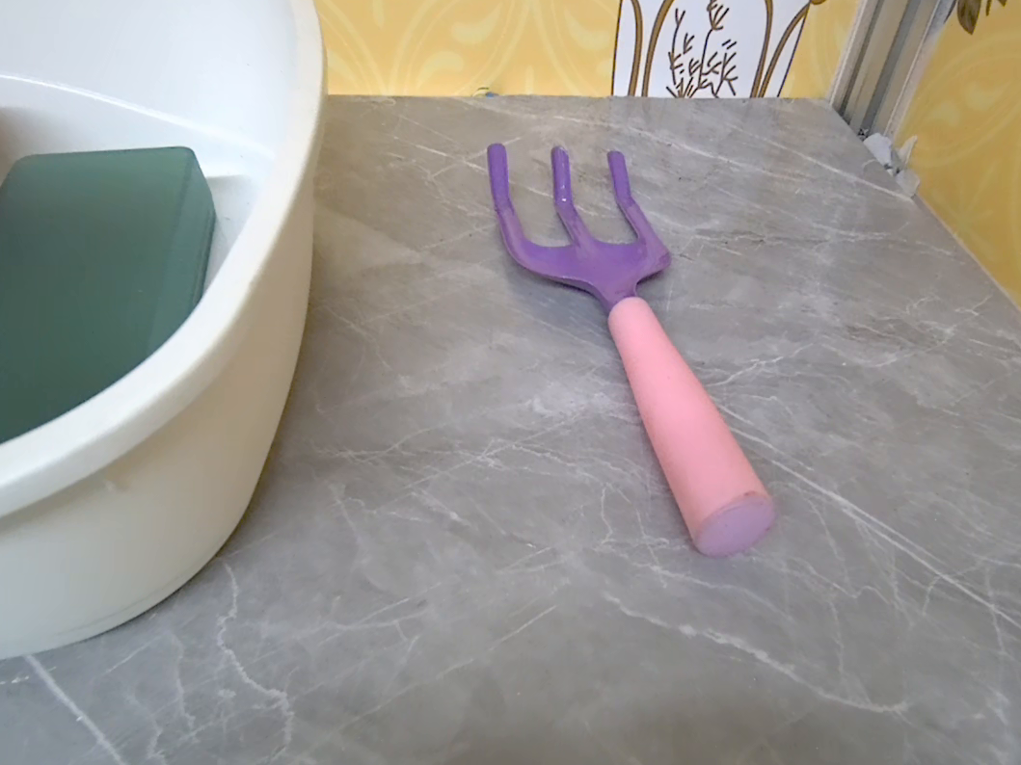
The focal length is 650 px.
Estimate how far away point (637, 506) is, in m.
0.22
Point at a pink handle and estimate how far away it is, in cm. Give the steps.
Pixel: (721, 499)
Endpoints: (650, 439), (717, 410)
Size in the image = √((717 − 650)² + (439 − 410)²) = 73 px
Physical size ≈ 2.3 cm
Depth = focal length × physical size ÷ size in the image = 650 × 2.3 ÷ 73 = 20.5 cm
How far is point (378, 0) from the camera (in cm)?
39.2
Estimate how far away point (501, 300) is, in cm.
27.8
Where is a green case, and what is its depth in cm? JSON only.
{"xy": [72, 286], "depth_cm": 21.7}
